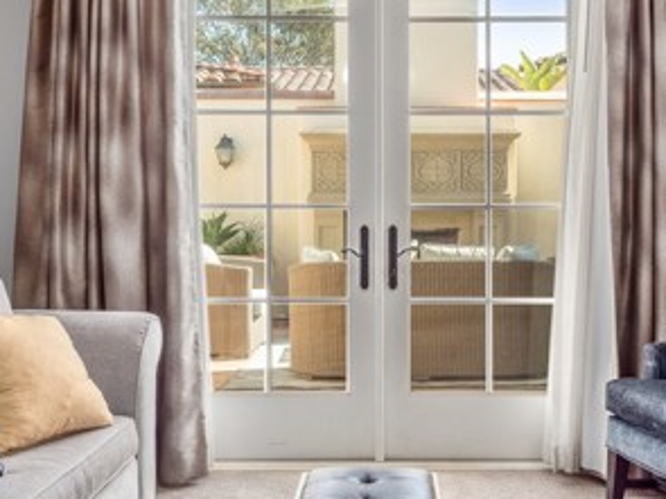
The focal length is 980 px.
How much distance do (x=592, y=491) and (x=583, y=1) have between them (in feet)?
6.38

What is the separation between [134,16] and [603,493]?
2.59 m

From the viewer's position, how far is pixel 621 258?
3873mm

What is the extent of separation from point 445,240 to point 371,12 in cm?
101

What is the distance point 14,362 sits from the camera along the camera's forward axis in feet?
8.94

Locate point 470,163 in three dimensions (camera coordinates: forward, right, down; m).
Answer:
(4.14, 0.59, -0.37)

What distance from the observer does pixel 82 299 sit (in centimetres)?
389

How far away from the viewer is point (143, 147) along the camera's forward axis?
154 inches

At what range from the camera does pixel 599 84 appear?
153 inches

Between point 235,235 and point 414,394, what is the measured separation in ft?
3.31

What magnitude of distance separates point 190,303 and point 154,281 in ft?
0.56

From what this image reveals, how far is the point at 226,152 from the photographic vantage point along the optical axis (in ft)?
13.7

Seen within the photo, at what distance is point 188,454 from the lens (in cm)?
389

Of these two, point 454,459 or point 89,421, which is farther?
point 454,459

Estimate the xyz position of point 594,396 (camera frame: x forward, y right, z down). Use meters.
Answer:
(3.96, 1.06, 0.59)

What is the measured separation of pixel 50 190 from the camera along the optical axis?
3.91 metres

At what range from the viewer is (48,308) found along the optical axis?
3.92 metres

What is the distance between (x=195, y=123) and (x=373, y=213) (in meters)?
0.83

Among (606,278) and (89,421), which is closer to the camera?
(89,421)

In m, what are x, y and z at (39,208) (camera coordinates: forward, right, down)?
(3.92, -1.15, -0.16)
